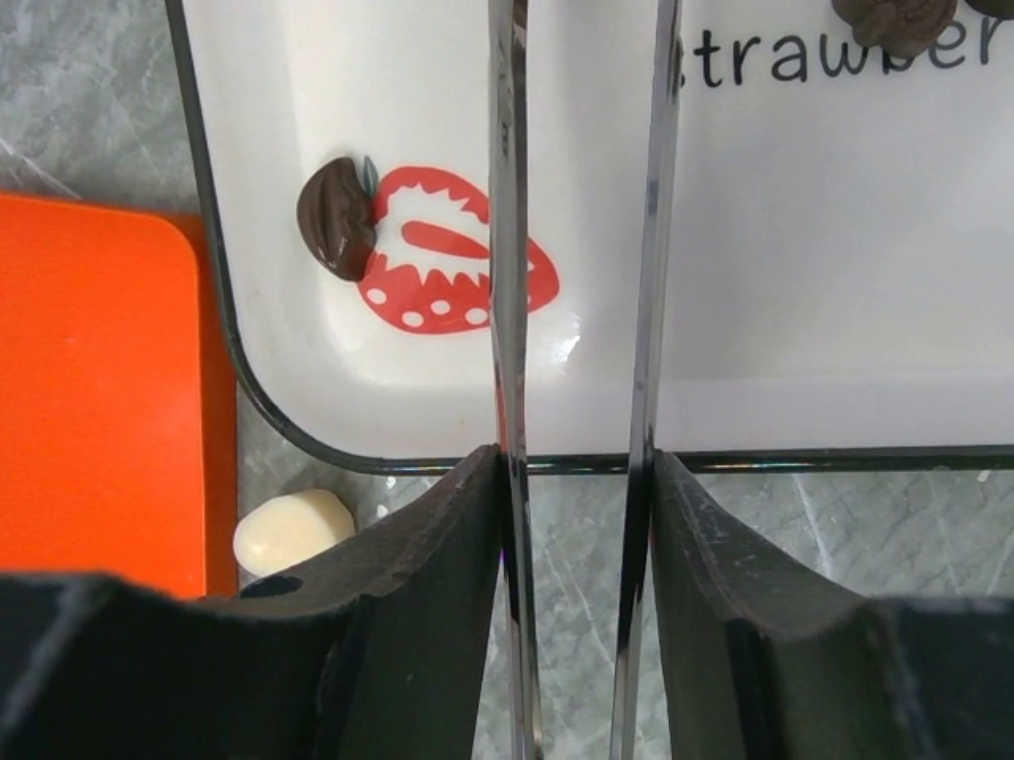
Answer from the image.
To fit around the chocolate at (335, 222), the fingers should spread 2.0 cm.
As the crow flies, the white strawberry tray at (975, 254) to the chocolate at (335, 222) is 17.0 cm.
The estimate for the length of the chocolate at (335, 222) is 3.0 cm.
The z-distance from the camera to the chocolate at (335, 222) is 18.5 cm.
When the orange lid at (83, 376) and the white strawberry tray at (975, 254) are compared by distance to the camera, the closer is the white strawberry tray.
